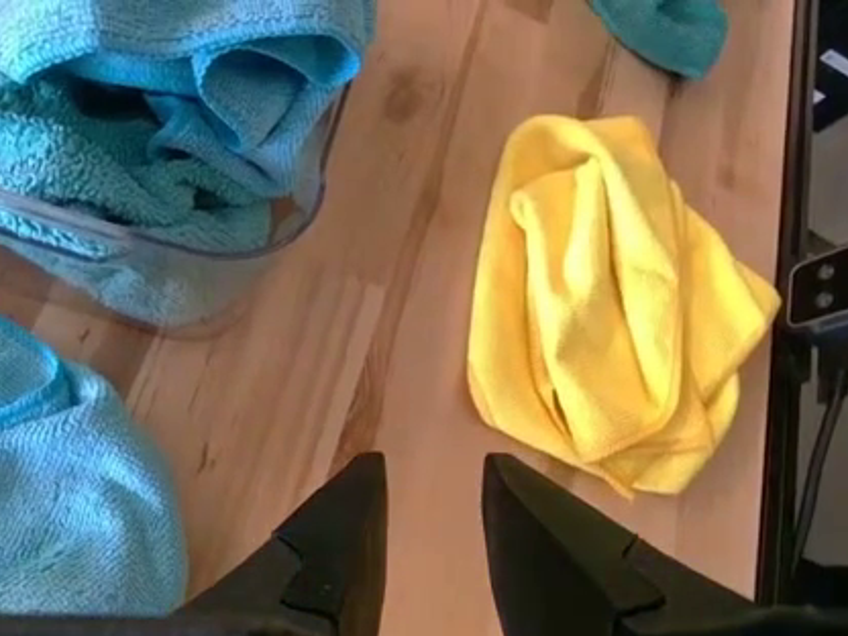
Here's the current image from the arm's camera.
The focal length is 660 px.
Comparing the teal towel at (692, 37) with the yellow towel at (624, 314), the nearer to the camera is the yellow towel.
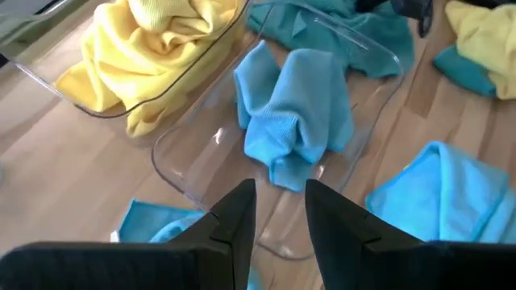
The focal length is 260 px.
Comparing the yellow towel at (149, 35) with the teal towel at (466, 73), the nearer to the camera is the yellow towel.
